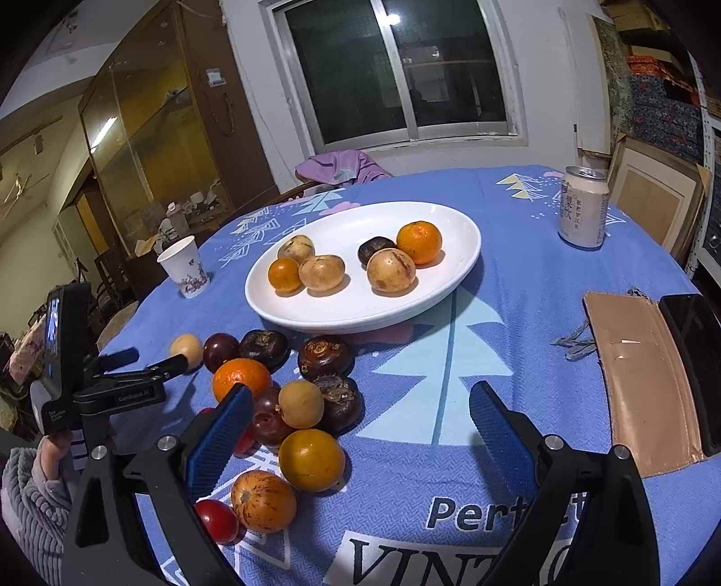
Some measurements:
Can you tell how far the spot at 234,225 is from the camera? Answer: 65.1 cm
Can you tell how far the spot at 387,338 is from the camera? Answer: 22.4 cm
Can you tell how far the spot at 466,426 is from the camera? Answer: 15.0 cm
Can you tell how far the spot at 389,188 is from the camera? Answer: 52.9 cm
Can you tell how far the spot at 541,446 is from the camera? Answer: 6.3 cm
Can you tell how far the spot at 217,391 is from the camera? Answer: 17.6 cm
